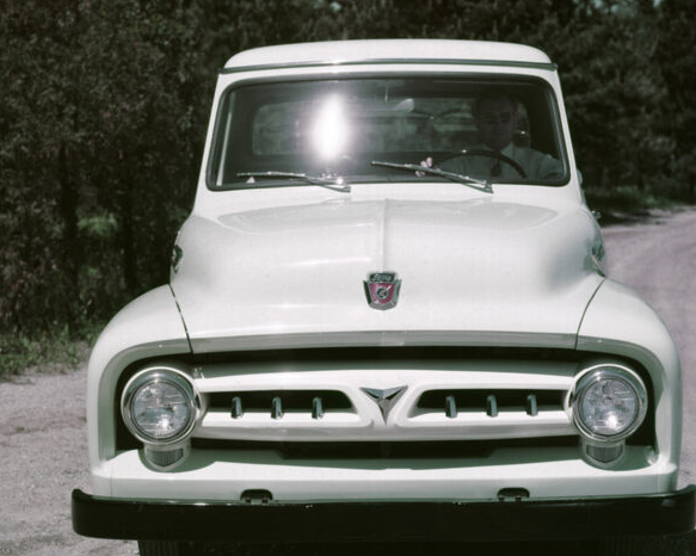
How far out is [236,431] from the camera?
141 inches

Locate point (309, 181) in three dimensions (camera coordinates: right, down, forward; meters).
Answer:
(-0.16, -0.41, 4.83)

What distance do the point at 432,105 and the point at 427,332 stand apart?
1.95 m

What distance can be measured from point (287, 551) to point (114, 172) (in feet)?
27.2

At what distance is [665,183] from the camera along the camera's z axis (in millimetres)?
45027

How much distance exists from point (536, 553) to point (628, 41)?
109 feet

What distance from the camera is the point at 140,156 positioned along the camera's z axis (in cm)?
1257

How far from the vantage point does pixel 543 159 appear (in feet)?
16.8

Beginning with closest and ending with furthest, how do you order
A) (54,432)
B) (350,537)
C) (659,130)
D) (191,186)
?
(350,537), (54,432), (191,186), (659,130)

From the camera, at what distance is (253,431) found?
3.56 m

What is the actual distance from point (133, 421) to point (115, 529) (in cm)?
33

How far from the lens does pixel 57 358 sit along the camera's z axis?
1019 centimetres

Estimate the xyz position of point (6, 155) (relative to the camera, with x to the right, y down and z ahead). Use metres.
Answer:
(-3.21, -1.16, 10.70)

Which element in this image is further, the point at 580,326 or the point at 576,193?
the point at 576,193

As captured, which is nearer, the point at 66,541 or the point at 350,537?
the point at 350,537

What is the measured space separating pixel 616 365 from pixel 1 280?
8.16 m

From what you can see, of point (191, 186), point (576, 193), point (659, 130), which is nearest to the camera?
point (576, 193)

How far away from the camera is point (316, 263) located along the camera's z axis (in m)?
3.78

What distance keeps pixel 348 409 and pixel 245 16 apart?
85.1ft

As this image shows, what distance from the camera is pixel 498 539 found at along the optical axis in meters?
3.45

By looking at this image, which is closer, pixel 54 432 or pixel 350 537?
pixel 350 537

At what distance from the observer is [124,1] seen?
11.8 meters

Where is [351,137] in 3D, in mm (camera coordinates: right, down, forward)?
(16, -631, 5029)
